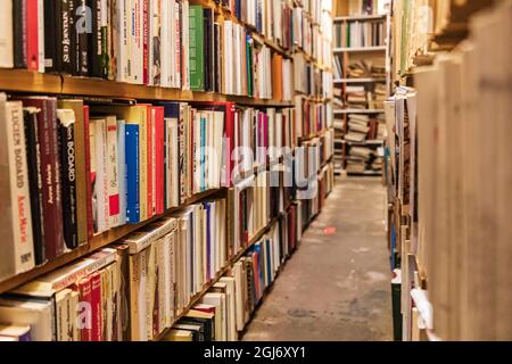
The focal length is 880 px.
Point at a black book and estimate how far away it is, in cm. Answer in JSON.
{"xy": [34, 182], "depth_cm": 142.5}
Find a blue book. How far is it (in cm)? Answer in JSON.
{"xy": [168, 115], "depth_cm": 193.3}
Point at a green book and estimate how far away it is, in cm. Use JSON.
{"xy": [197, 48], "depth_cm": 209.5}
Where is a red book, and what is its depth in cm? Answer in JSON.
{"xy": [49, 174], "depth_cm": 145.7}
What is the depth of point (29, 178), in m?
1.417
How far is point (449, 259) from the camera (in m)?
1.123
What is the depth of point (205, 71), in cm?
217.1
